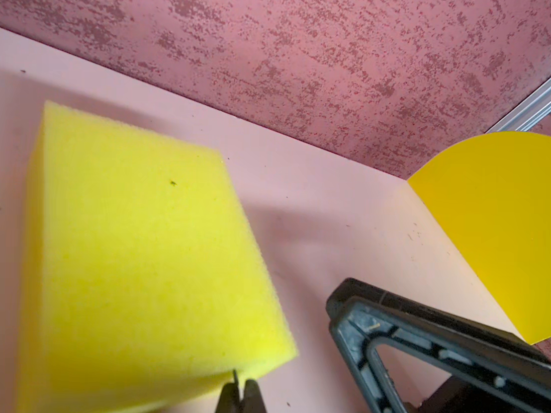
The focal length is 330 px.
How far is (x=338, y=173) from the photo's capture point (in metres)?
0.306

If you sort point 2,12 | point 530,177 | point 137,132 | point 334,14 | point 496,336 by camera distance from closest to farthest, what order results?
point 137,132 → point 496,336 → point 2,12 → point 334,14 → point 530,177

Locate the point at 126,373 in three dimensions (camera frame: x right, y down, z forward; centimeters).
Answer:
(-3.4, 3.5, 7.1)

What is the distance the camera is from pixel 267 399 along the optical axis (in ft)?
0.406

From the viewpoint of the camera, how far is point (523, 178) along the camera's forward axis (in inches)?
14.47

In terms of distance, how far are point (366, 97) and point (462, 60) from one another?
0.469 feet

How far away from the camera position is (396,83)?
45.6cm

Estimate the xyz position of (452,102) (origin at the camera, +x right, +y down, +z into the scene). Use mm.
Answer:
(267, -149, 549)

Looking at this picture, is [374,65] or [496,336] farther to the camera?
[374,65]

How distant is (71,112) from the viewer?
0.103 meters

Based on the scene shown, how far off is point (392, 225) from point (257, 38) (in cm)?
20.6

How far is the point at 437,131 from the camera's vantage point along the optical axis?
0.601 meters

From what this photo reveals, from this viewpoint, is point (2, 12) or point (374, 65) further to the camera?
point (374, 65)

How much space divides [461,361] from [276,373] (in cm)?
6.4

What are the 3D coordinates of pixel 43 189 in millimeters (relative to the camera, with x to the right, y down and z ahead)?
(-62, -4, 83)

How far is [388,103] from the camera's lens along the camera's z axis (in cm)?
48.0

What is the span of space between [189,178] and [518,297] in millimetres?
370

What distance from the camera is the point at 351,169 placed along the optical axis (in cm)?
34.0

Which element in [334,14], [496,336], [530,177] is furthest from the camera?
[530,177]

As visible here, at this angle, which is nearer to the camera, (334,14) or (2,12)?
(2,12)

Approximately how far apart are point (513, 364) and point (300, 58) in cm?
31.6

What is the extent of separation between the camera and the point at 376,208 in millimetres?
321

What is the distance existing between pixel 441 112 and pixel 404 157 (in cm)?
9.2
